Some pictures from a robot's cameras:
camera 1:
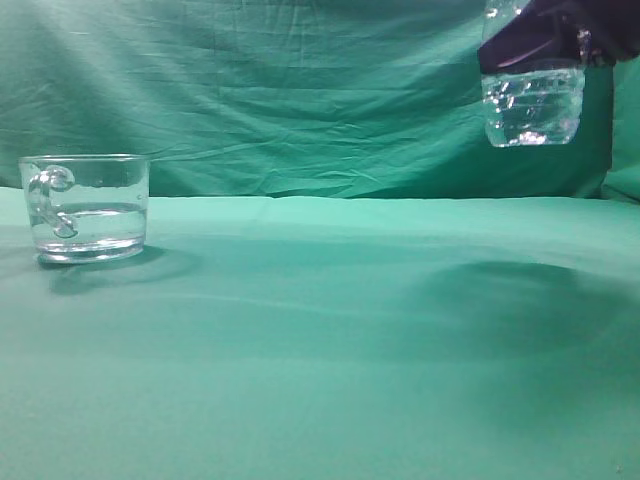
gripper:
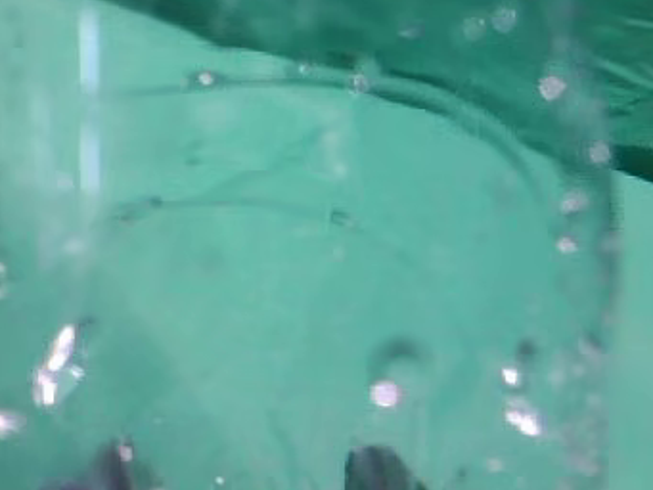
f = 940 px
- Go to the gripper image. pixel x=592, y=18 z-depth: 47.7 cm
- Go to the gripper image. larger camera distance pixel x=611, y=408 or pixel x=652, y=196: Pixel x=652, y=196
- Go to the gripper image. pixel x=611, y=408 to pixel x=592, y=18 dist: 21.9 cm
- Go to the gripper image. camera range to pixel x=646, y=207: 45.4 cm
